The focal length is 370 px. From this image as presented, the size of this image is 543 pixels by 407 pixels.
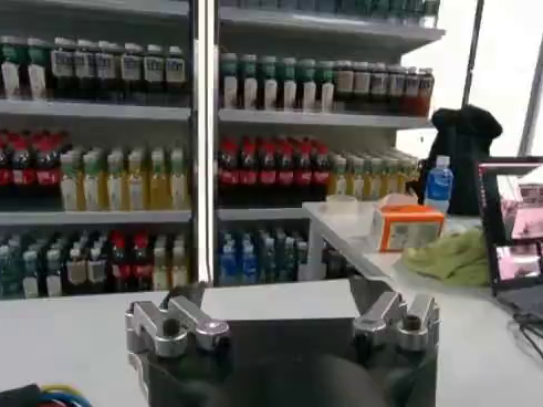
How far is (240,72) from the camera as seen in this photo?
131.4cm

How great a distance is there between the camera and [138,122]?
5.115 feet

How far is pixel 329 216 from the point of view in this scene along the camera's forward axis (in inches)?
43.51

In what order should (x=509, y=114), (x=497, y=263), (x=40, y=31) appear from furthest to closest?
(x=509, y=114), (x=40, y=31), (x=497, y=263)

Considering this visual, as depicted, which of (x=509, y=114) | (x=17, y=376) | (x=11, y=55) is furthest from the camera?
(x=509, y=114)

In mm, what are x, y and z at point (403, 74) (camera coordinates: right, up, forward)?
(512, 501, 1430)

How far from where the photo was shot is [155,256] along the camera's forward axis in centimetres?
133.1

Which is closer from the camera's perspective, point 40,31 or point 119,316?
point 119,316

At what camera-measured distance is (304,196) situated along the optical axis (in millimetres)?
1441

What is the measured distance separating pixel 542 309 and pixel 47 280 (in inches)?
55.56

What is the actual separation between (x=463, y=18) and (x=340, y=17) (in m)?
0.947

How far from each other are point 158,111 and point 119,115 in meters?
0.125

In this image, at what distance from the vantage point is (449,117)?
1.227m

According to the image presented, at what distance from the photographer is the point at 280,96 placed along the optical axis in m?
1.370

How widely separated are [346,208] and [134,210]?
28.80 inches

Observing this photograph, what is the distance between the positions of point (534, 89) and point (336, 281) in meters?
2.302

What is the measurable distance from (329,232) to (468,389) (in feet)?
1.996

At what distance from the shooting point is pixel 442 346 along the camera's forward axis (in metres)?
0.489

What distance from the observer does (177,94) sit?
129.7cm

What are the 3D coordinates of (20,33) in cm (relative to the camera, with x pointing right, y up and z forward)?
(-96.0, 64.8, 139.3)

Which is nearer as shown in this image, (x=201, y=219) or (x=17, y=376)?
(x=17, y=376)

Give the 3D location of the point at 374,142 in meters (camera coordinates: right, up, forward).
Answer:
(0.506, 0.302, 1.810)

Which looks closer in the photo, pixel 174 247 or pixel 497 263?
pixel 497 263
